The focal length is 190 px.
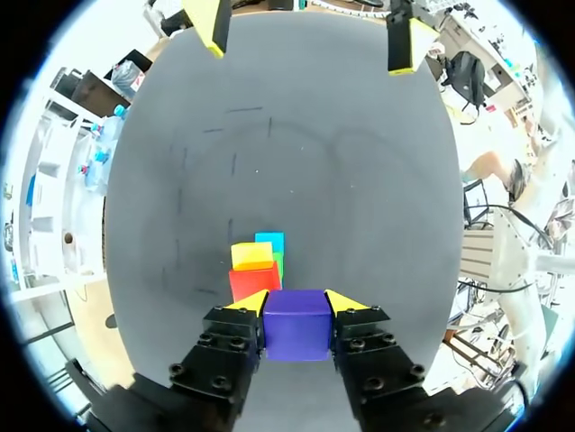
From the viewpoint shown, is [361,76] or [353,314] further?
[361,76]

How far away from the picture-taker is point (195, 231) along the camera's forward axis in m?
0.243

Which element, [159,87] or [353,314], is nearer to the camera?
[353,314]

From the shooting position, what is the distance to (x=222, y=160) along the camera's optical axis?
24.7cm

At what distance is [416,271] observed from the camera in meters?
0.227

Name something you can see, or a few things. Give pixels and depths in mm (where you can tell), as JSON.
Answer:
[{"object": "yellow cube", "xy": [252, 255], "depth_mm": 150}, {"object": "blue cube", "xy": [270, 240]}, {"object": "purple cube", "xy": [296, 327], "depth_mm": 76}, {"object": "red cube", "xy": [252, 282], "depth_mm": 120}]

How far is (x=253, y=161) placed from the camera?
0.805 feet

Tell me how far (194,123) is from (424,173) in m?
0.376

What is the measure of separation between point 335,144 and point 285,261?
0.171 m

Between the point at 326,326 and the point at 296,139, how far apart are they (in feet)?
0.755

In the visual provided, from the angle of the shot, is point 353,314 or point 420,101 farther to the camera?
point 420,101

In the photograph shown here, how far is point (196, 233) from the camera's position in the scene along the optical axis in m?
0.242

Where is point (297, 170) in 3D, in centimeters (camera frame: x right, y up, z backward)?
(1.3, 5.9, -24.2)

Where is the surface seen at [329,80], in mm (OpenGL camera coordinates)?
(66, 225, -251)

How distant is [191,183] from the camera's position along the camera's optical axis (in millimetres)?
247

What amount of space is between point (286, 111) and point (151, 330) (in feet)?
1.446

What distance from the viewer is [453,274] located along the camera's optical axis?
22.3 centimetres

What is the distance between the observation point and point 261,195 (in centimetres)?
24.2
